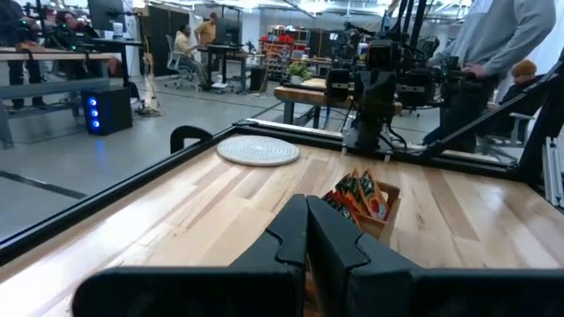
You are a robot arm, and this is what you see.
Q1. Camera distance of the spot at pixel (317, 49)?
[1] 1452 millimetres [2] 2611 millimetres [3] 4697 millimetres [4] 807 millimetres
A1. [3]

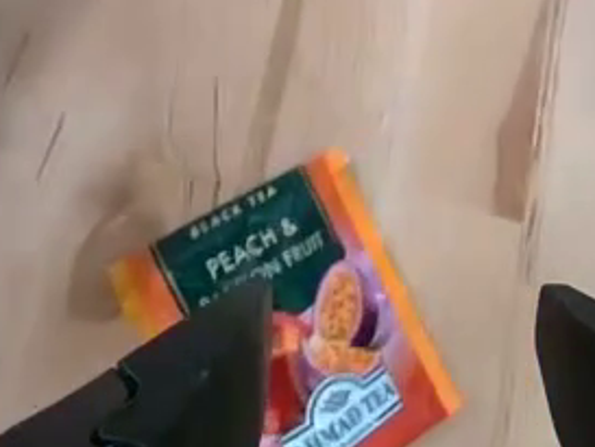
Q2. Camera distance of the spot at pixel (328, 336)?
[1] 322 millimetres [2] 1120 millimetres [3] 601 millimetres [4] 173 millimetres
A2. [4]

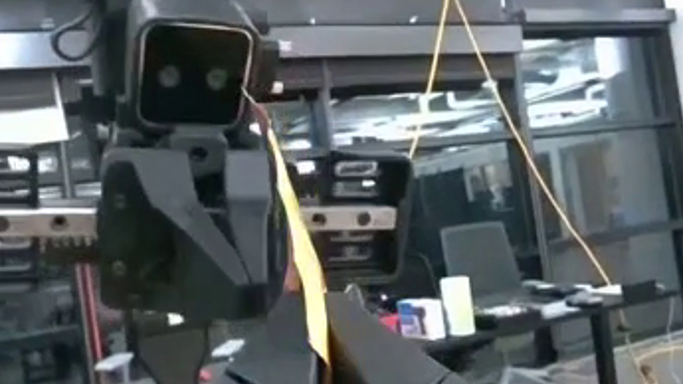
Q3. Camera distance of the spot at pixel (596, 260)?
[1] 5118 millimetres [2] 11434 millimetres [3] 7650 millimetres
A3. [1]

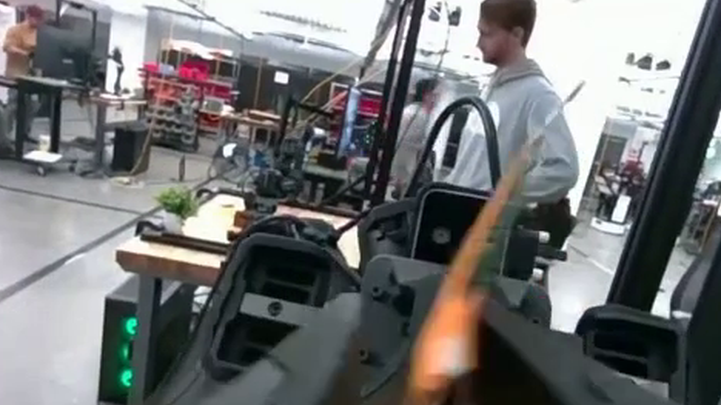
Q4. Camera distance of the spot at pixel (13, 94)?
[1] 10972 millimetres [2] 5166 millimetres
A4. [2]

